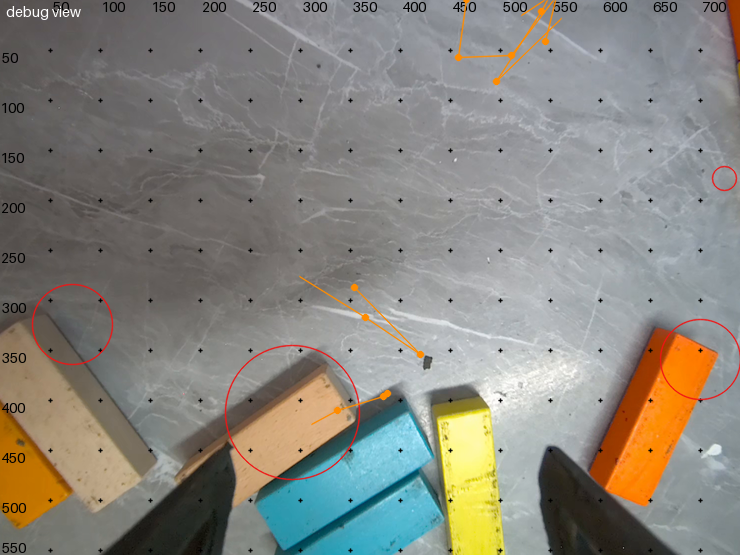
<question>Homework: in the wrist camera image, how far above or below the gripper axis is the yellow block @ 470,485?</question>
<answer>The yellow block @ 470,485 is 83 mm down.</answer>
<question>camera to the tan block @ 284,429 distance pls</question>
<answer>Roughly 165 mm from the viewpoint.</answer>
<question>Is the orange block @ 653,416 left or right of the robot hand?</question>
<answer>It's right for the orange block @ 653,416.</answer>
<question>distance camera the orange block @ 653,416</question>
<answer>Approximately 182 mm.</answer>
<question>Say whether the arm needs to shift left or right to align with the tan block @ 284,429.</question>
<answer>Should be left.</answer>
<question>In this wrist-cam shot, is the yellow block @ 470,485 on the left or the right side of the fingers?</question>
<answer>Pretty sure it's right.</answer>
